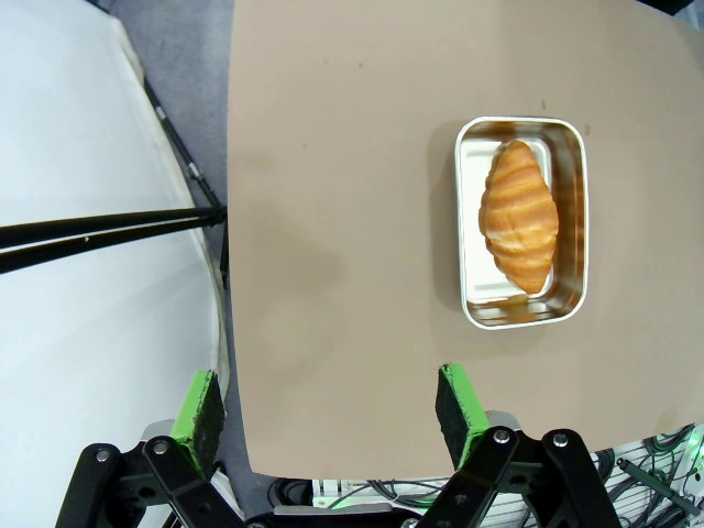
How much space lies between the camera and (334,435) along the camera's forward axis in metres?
0.422

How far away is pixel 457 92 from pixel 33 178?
0.755 meters

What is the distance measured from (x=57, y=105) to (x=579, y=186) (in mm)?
1025

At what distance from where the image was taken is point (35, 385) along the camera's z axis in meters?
0.507

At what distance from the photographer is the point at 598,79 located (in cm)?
33.8

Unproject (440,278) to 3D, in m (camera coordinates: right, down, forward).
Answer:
(0.095, 0.006, 0.385)

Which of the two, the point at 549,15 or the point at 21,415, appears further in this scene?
the point at 21,415

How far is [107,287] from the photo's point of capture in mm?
752

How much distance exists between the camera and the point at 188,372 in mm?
957

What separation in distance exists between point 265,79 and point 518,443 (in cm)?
36.9

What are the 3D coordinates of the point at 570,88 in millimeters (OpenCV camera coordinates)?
(238, -193, 342)

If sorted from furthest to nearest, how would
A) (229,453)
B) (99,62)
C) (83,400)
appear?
(229,453) → (99,62) → (83,400)

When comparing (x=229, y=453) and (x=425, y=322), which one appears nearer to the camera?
(x=425, y=322)

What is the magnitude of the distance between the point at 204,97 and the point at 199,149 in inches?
6.69

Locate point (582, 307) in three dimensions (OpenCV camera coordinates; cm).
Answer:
(26.4, 3.9, 38.7)

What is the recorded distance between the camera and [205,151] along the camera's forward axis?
1.167 m

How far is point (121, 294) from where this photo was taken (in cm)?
79.4

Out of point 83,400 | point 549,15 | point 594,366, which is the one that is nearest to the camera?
point 549,15

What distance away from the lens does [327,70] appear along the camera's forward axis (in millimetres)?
350

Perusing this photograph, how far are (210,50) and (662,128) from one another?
1237 mm

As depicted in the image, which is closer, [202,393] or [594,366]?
[202,393]

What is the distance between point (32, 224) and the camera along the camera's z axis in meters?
0.326

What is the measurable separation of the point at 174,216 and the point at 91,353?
1.054 feet
